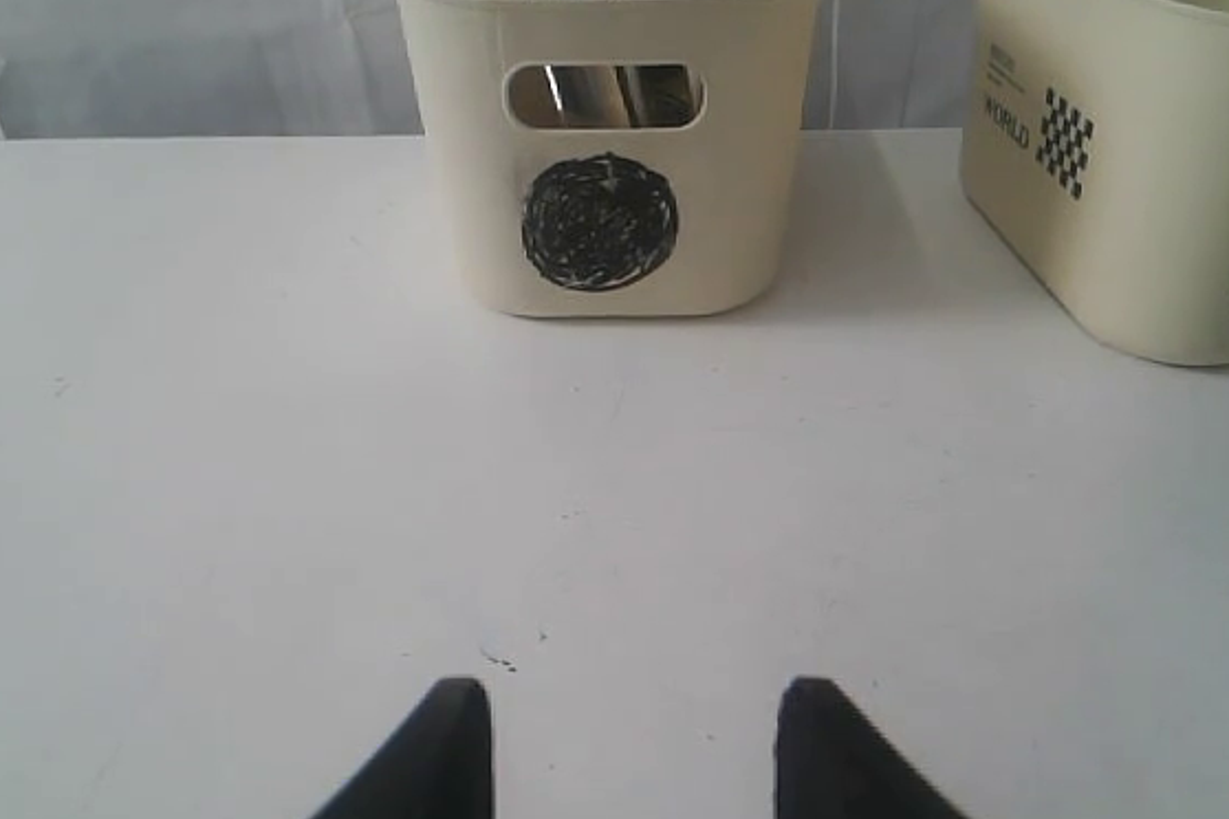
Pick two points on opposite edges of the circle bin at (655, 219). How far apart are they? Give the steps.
Physical size ≈ 15.5 cm
Edge pixels: (430, 151), (796, 151)
Apparent size = 796 - 430 = 366 px
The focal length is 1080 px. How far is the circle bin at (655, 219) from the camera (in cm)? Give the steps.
Distance = focal length * physical size / apparent size = 1080 * 15.5 / 366 = 45.7 cm
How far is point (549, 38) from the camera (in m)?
0.404
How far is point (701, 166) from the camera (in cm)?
44.4
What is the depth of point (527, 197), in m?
0.451
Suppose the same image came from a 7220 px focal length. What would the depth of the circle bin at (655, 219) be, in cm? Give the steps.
Distance = focal length * physical size / apparent size = 7220 * 15.5 / 366 = 305.8 cm
